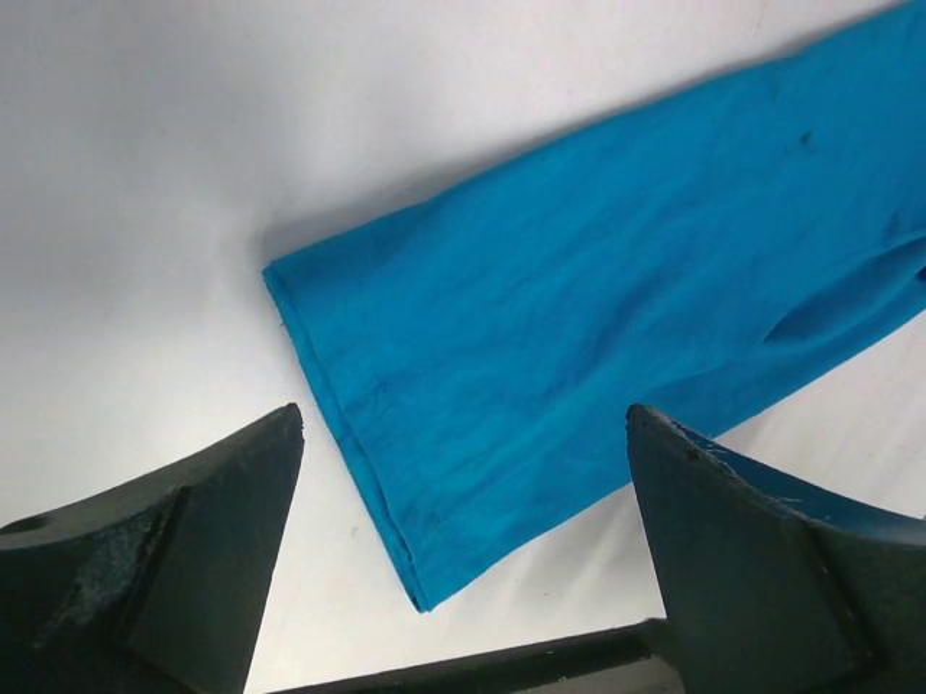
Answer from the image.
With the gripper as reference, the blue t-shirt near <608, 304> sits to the right.
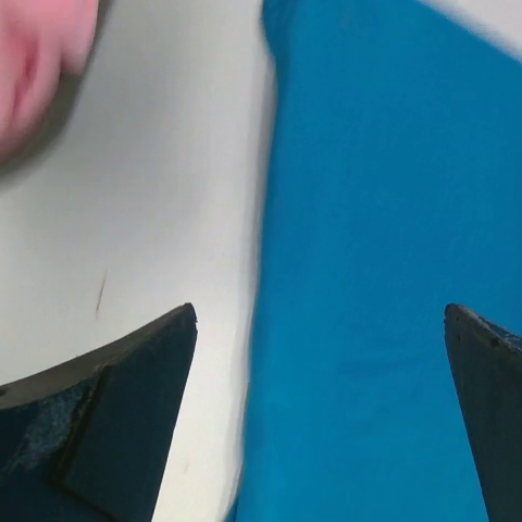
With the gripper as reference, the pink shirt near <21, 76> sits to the left.
